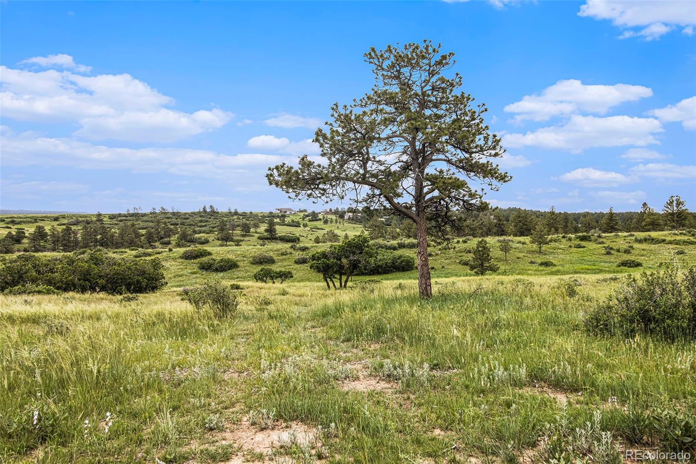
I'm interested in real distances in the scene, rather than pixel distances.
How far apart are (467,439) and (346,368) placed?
2.40 metres

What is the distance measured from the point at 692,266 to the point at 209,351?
1110 cm

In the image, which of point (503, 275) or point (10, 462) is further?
point (503, 275)

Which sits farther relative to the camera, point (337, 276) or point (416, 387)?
point (337, 276)

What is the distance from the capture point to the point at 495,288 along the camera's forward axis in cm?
1468

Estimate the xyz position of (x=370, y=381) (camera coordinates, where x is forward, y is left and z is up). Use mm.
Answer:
(5055, -364, -2418)

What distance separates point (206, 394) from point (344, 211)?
1006 cm

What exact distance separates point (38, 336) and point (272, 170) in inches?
306

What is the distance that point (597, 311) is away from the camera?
6996 mm

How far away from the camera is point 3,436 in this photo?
11.0 ft

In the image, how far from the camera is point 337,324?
27.8 ft

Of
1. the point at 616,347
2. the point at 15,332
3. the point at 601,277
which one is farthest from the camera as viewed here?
the point at 601,277

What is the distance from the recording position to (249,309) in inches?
488

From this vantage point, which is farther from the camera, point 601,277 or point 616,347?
point 601,277

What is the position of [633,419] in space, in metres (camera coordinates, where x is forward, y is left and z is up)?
(3.21, -2.94, -1.93)

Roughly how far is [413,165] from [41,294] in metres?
27.2

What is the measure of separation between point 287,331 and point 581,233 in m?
83.4

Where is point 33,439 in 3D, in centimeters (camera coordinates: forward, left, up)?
(331, 335, -221)

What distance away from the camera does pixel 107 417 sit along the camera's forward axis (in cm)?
356

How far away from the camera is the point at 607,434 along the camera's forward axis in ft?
9.65

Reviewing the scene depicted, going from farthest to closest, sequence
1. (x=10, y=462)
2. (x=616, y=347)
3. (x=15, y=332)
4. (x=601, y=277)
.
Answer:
1. (x=601, y=277)
2. (x=15, y=332)
3. (x=616, y=347)
4. (x=10, y=462)

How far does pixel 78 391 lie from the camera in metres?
4.16

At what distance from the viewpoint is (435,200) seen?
40.0ft
